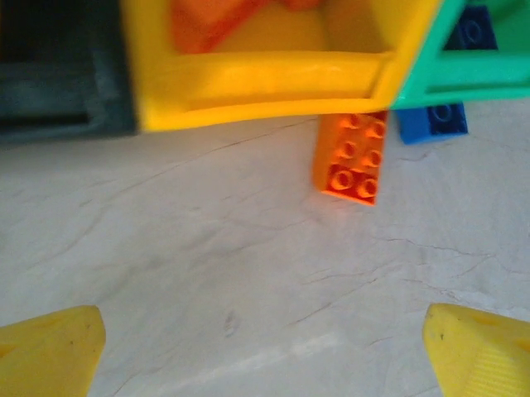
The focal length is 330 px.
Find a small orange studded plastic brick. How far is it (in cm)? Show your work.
Position in the image: (352, 157)
Endpoints: (316, 148), (382, 158)
Size in the image = sqrt((382 - 316)**2 + (158 - 148)**2) = 67 px
Real size ~ 3.5 cm
Depth = focal length * real size / size in the image = 330 * 3.5 / 67 = 17.2 cm
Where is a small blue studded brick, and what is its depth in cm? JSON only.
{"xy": [431, 121], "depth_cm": 18.4}
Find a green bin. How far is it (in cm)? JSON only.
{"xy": [489, 78], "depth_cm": 18.3}
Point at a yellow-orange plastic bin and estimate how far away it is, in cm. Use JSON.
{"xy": [265, 78], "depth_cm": 12.9}
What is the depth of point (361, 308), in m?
0.185
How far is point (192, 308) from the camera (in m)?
0.154
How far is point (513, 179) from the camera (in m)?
0.236
